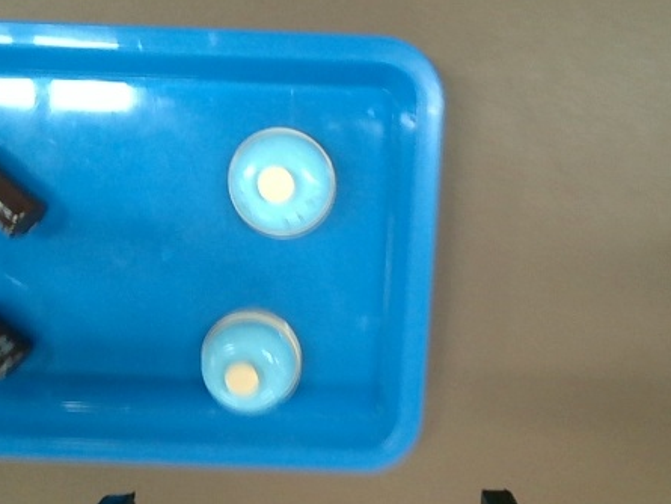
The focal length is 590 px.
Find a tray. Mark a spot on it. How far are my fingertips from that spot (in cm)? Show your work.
Where the fingertips would meet: at (308, 503), depth ≈ 16.4 cm
Tray: at (121, 122), depth ≈ 35.9 cm
Ahead = object depth - fingertip depth = 35.9 - 16.4 = 19.5 cm
Right of the fingertips ≈ -12.9 cm
Down from the fingertips ≈ -16.3 cm
Straight-line distance = sqrt(ahead^2 + right^2 + down^2) = sqrt(19.5^2 + (-12.9)^2 + (-16.3)^2) = 28.5 cm
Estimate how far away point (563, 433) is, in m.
0.403
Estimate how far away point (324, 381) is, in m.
0.394
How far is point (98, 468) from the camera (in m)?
0.411
